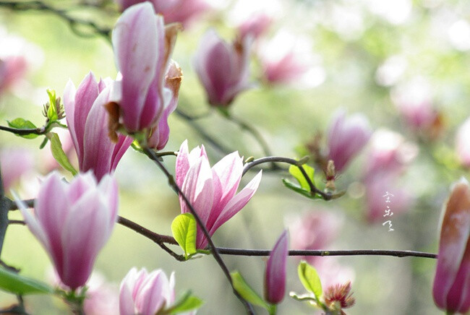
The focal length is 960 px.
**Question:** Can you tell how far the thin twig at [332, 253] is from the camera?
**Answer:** About 30.2 inches

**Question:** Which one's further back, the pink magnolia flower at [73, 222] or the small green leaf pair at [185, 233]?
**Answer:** The small green leaf pair

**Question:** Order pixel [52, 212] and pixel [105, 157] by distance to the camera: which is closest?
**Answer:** Pixel [52, 212]

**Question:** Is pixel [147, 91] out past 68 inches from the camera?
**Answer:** No

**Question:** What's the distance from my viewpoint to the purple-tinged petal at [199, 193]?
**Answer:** About 31.1 inches

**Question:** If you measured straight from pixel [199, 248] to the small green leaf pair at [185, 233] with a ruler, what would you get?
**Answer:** About 1.1 inches

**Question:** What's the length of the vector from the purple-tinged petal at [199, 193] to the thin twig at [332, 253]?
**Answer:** About 4.7 inches

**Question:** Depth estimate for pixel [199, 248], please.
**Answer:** About 31.5 inches

